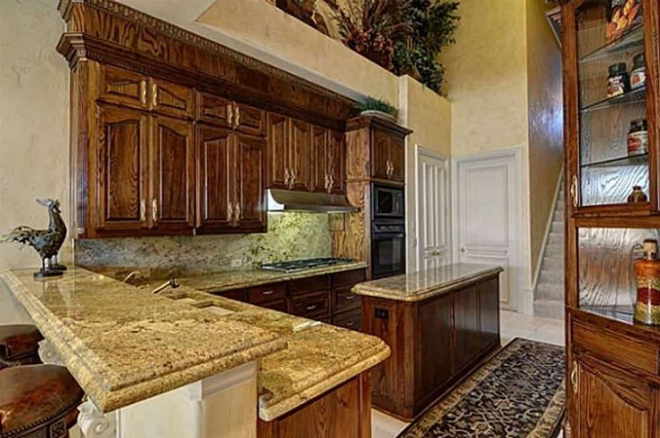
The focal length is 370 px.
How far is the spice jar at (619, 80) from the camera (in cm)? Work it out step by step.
Opposite edges: (617, 62), (617, 95)
Real size ≈ 16.0 cm
Size in pixels = 95 − 62 = 33 px
Depth = focal length × real size / size in pixels = 370 × 16.0 / 33 = 179.4 cm
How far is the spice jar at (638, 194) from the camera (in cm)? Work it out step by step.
Opposite edges: (626, 198), (647, 198)
Real size ≈ 9.3 cm
Size in pixels = 647 − 626 = 21 px
Depth = focal length × real size / size in pixels = 370 × 9.3 / 21 = 163.9 cm
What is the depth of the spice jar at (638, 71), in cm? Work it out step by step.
Opposite edges: (637, 53), (637, 88)
Real size ≈ 15.3 cm
Size in pixels = 88 − 53 = 35 px
Depth = focal length × real size / size in pixels = 370 × 15.3 / 35 = 161.7 cm
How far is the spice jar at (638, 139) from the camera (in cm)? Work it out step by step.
Opposite edges: (637, 119), (637, 155)
Real size ≈ 16.3 cm
Size in pixels = 155 − 119 = 36 px
Depth = focal length × real size / size in pixels = 370 × 16.3 / 36 = 167.5 cm
